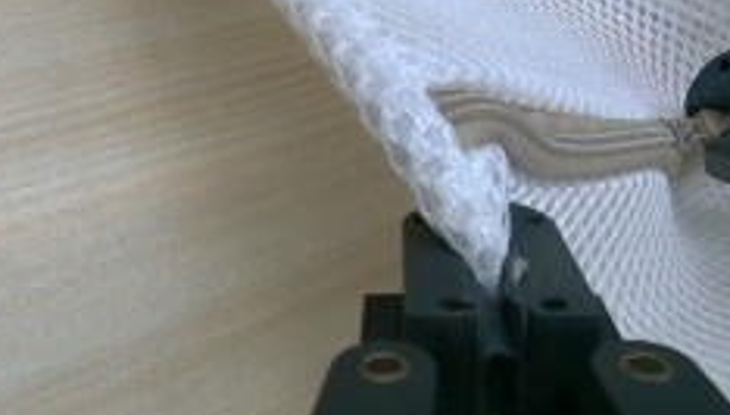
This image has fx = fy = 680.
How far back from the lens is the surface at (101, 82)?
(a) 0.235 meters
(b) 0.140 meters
(b)
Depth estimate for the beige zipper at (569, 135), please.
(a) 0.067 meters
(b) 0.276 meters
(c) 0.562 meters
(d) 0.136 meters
(d)
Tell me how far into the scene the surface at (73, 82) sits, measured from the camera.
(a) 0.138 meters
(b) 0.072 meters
(a)
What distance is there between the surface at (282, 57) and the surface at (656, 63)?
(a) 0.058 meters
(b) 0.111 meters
(b)
